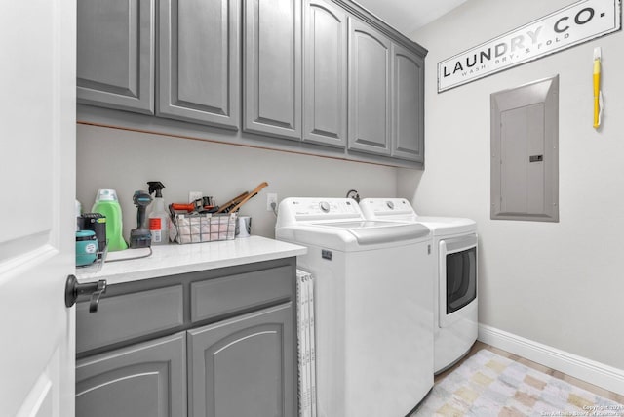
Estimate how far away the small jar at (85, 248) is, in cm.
91.9
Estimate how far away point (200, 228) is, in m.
1.49
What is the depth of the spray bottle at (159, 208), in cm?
145.6
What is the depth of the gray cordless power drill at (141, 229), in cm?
131.8
